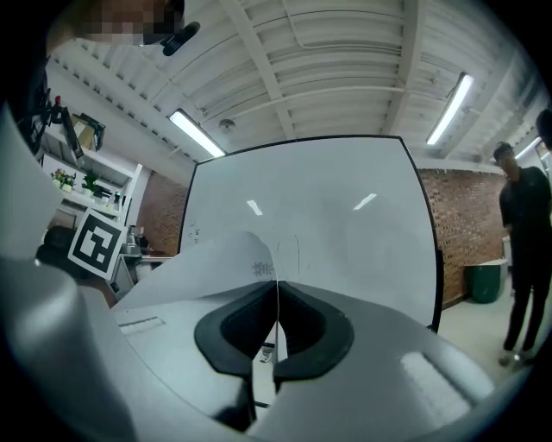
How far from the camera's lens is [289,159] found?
534mm

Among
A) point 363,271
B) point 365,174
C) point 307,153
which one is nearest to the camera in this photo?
point 363,271

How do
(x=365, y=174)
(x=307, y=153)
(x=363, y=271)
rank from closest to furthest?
(x=363, y=271), (x=365, y=174), (x=307, y=153)

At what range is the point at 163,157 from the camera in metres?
1.790

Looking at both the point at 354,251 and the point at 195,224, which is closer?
the point at 354,251

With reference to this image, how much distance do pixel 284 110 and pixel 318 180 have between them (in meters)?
1.443

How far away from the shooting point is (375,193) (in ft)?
1.350

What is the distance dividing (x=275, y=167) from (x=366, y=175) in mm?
374

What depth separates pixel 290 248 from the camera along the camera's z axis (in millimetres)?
446

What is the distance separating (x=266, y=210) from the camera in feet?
1.647

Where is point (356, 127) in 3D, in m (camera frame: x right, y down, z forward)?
(1.216, -1.364, 1.530)

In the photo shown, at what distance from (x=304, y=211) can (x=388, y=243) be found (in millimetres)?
325

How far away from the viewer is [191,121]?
1082mm

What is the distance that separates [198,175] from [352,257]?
2.720 feet

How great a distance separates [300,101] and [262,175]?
149.6cm

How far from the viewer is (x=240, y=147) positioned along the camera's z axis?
207.5cm

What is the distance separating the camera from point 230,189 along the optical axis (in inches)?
22.47

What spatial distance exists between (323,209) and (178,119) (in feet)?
5.561

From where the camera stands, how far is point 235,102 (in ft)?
4.140

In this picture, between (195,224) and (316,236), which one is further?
(195,224)

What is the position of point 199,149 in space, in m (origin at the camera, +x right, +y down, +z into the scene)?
(-1.435, -1.292, 2.087)

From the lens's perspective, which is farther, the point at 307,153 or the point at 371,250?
the point at 307,153

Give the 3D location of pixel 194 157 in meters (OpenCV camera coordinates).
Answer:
(-1.667, -1.245, 2.278)
